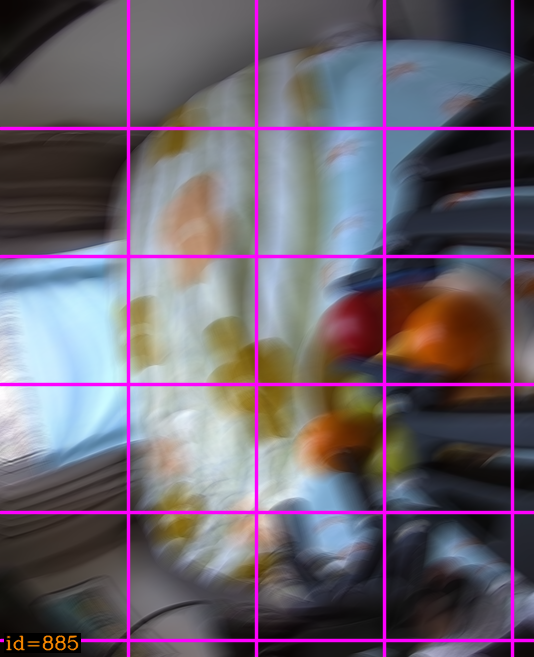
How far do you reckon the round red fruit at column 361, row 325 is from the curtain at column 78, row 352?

1387 mm

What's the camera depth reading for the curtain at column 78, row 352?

979 mm

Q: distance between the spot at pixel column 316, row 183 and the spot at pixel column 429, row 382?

423 mm

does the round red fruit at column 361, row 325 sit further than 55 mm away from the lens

yes

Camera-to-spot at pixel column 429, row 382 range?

67 mm

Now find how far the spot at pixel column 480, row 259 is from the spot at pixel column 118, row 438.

1684 mm

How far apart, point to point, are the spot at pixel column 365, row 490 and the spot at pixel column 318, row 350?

127 mm

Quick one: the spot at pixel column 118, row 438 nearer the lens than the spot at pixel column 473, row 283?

no

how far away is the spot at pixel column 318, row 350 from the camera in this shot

215 mm

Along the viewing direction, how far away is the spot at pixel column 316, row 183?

391 mm

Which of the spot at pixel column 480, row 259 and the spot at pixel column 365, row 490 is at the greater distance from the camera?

the spot at pixel column 480, row 259

